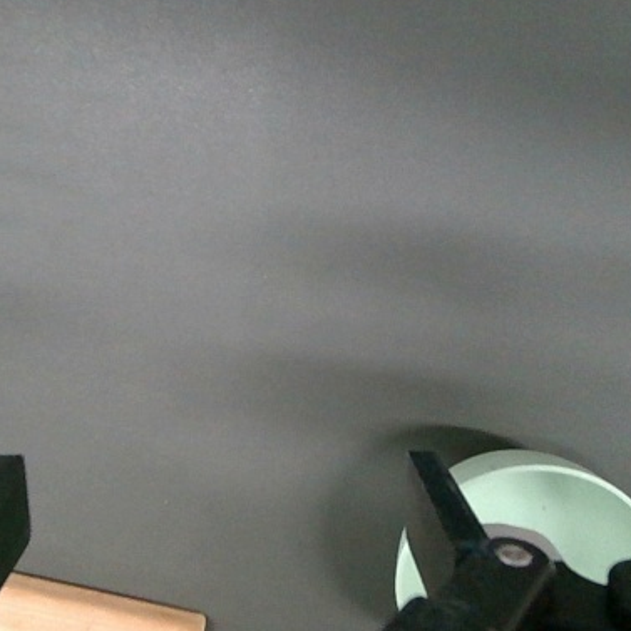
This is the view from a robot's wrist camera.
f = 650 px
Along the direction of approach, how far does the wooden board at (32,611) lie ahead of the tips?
21.5 centimeters
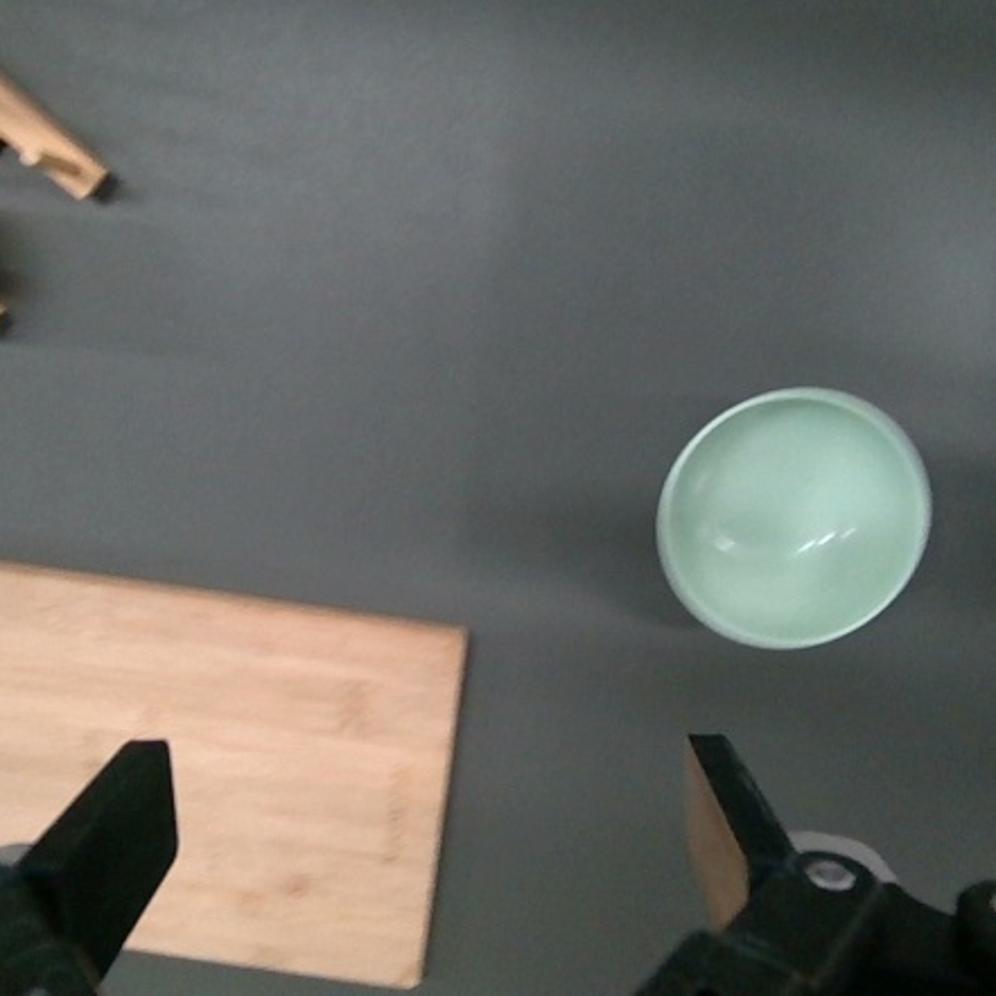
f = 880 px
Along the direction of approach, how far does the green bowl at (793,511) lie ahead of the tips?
32.2 centimeters
